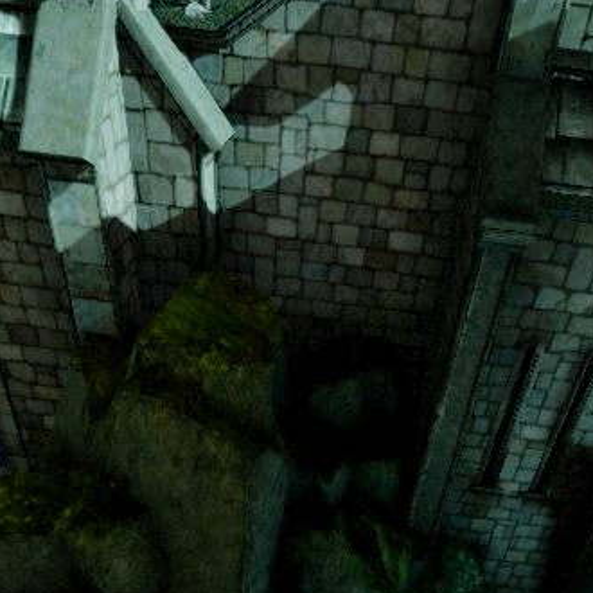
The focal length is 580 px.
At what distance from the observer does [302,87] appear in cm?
818

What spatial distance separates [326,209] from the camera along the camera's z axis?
8826mm

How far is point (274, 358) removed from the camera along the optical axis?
7342mm

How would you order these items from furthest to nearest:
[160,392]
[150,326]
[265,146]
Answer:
1. [265,146]
2. [150,326]
3. [160,392]

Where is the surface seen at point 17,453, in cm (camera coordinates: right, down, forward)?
(-477, 276, 995)

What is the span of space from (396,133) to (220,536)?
5.71m

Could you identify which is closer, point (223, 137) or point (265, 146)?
point (223, 137)

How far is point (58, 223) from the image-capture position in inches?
300

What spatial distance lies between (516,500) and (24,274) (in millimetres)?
8623

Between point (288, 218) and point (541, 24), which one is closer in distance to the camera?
point (541, 24)

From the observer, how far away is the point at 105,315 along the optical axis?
8132 mm

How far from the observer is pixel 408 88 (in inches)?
314

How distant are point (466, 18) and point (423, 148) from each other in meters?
1.53

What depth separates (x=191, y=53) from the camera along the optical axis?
824 cm

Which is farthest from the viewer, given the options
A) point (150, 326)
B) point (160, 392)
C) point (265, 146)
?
point (265, 146)

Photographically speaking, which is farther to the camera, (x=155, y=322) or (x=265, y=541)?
(x=155, y=322)

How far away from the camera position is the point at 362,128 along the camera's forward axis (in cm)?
828

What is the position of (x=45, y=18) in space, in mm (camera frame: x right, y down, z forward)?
(-2700, -2929, 7223)

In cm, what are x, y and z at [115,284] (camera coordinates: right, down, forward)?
(-233, -8, 789)

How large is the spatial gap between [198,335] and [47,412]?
4.08 metres

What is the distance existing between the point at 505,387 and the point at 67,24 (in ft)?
23.9

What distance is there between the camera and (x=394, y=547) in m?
7.97

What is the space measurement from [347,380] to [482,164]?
359 centimetres
